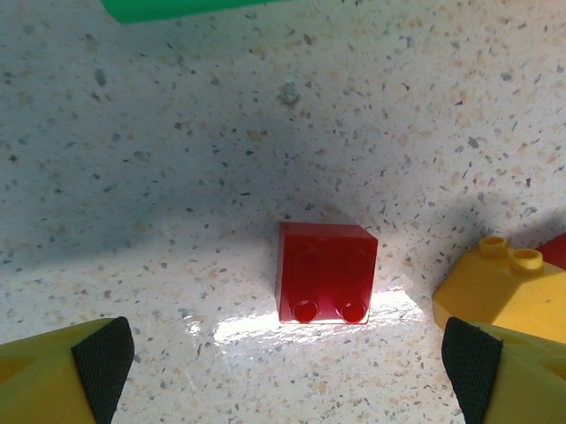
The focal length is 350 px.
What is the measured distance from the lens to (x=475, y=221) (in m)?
0.14

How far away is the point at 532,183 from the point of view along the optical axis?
0.14 metres

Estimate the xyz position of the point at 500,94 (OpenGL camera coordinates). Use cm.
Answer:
(8.2, 4.4, -12.8)

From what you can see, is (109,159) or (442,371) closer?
(109,159)

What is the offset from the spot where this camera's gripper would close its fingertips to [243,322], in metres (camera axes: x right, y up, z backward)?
(-0.017, -0.010, -0.043)

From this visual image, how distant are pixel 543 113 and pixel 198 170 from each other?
133 millimetres

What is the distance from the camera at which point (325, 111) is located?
12.4cm

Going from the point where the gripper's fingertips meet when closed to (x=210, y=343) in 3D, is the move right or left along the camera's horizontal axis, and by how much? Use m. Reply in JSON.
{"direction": "left", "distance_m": 0.030}

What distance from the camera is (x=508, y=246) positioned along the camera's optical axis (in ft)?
0.46

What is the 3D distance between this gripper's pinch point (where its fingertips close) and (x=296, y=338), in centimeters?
5.0

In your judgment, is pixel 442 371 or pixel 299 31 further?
pixel 442 371

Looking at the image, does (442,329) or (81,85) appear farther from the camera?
(442,329)

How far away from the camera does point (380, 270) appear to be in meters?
0.14

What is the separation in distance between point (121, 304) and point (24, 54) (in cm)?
9.2

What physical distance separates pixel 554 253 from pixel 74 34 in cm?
19.2

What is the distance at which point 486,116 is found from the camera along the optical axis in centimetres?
12.9

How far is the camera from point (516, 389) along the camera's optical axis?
0.07 m

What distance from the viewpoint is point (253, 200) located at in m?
0.13

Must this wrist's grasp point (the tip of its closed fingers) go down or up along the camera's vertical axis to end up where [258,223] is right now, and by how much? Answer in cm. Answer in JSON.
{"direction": "up", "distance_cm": 3.0}

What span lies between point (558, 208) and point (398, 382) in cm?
9.8

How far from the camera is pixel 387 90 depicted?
4.89 inches

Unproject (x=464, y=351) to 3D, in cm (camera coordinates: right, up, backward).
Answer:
(4.4, -3.4, -8.3)

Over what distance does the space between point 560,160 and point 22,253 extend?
20.8 cm

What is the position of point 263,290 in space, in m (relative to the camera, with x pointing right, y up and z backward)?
(-0.008, -0.031, -0.135)
